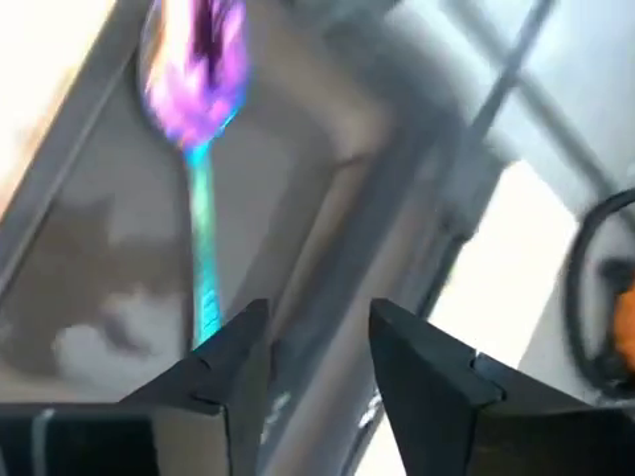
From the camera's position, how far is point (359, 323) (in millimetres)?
260

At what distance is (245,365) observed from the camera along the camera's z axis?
6.9 centimetres

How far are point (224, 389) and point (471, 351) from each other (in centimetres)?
4.5

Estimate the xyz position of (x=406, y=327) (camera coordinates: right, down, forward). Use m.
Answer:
(0.018, 0.018, 0.090)

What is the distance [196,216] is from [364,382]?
0.14 m

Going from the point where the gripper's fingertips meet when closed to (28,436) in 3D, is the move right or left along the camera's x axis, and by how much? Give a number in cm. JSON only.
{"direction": "left", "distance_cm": 2.6}

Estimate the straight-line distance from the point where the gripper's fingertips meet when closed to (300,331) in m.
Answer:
0.14

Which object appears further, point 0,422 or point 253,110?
point 253,110

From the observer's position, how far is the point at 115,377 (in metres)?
0.20

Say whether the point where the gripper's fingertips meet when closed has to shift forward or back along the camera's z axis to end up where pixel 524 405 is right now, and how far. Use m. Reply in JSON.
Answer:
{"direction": "back", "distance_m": 0.049}

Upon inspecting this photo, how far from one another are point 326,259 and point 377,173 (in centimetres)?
6.3

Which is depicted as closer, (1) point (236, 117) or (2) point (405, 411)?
(2) point (405, 411)

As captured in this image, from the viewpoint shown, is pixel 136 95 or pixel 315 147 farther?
pixel 315 147

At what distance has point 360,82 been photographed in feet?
0.85

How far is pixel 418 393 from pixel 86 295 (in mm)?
165

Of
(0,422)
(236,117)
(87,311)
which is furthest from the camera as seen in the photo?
(236,117)

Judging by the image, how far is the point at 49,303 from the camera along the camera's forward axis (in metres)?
0.18

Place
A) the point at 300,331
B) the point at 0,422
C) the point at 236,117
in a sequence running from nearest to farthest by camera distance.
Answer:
the point at 0,422, the point at 236,117, the point at 300,331

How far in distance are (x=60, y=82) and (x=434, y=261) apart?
233 mm

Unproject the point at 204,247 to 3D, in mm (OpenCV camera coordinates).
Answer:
(-58, 5, 216)

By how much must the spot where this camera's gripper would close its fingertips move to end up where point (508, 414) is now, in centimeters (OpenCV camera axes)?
(2.2, 0.4, -5.3)

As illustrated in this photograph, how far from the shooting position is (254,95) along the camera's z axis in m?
0.23

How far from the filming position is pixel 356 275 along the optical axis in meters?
0.26

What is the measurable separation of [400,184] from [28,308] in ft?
0.70

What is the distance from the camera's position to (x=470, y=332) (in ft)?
1.05

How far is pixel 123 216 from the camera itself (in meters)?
0.20

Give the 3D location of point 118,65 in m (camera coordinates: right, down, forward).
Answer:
(-0.092, -0.080, 0.192)
